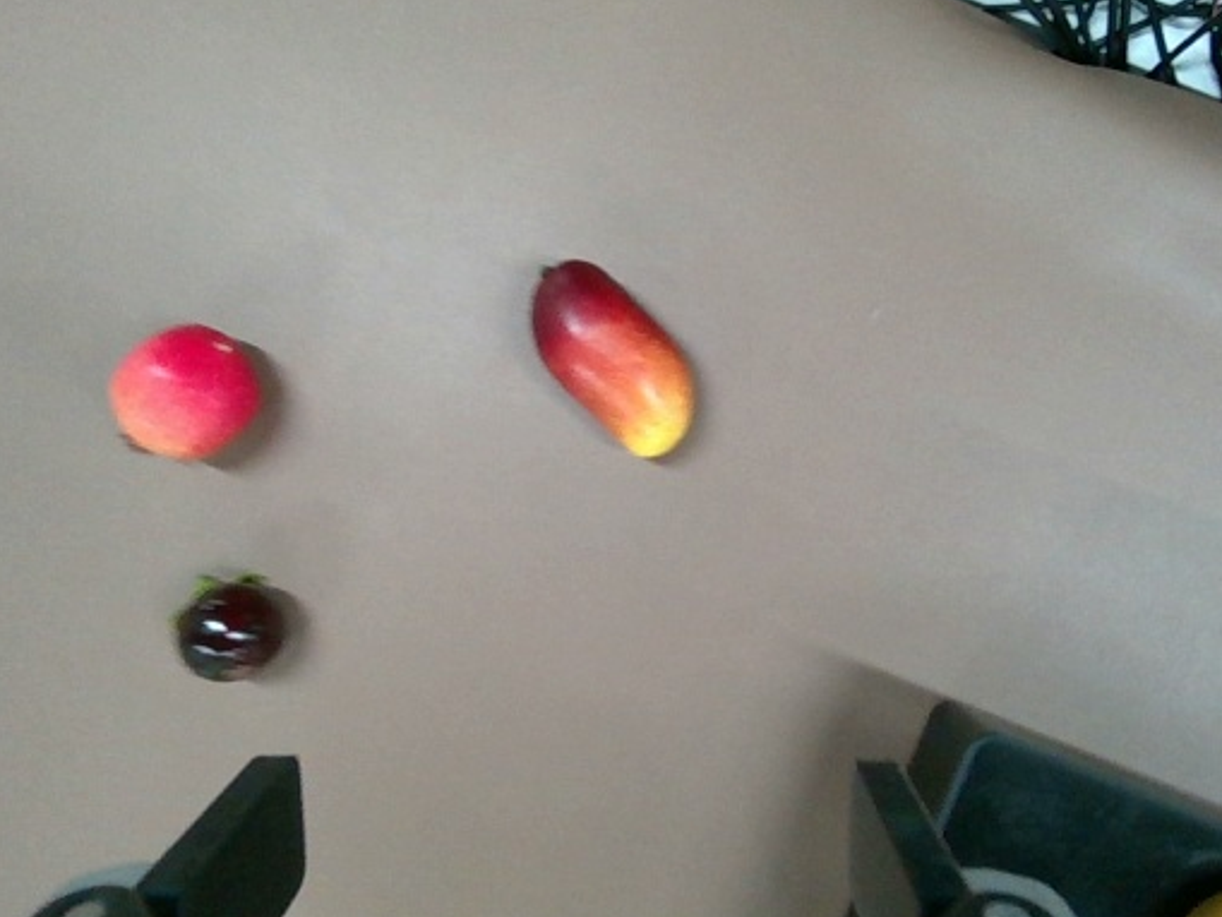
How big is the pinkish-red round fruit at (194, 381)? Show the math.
Real size ~ 8.1 cm
Edges: (133, 443), (235, 341)
Size in the image = sqrt((235 - 133)**2 + (443 - 341)**2) = 144 px
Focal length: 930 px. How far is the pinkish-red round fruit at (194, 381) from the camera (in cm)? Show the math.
Distance from the camera = focal length * real size / size in the image = 930 * 8.1 / 144 = 52.3 cm
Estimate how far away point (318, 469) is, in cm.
58.2
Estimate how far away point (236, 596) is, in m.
0.551
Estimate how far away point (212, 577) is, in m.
0.589
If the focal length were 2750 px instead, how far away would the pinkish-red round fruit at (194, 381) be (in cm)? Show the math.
Distance from the camera = focal length * real size / size in the image = 2750 * 8.1 / 144 = 154.7 cm
